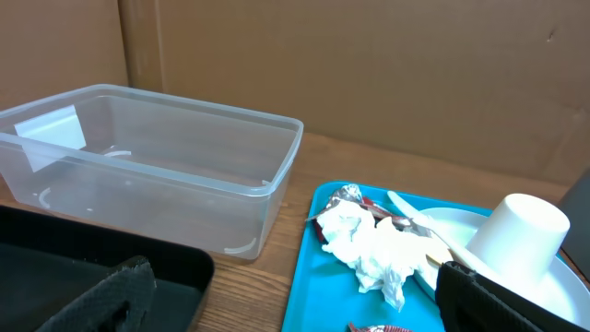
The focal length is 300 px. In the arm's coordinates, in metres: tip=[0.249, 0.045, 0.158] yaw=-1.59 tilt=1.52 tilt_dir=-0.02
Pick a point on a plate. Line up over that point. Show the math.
Plate: at (564, 299)
Where the gripper would land: below the picture
Error right in the picture ≈ 0.304 m
Error up in the picture ≈ 0.138 m
Picture right, in the arm's axes = (cos(yaw), sin(yaw)) = (cos(-1.59), sin(-1.59)) = (-0.019, -1.000)
Picture up, in the arm's axes = (-sin(yaw), cos(yaw)) = (1.000, -0.019)
Move = error right × picture right + error up × picture up = 0.304 × (-0.019, -1.000) + 0.138 × (1.000, -0.019) = (0.132, -0.307) m
Target = tip + move = (0.249, 0.045) + (0.132, -0.307) = (0.381, -0.262) m
Distance to move = √(0.132² + (-0.307)²) = 0.334 m
Lined up before the move (within 0.02 m)? 0.334 ≥ 0.02, so no
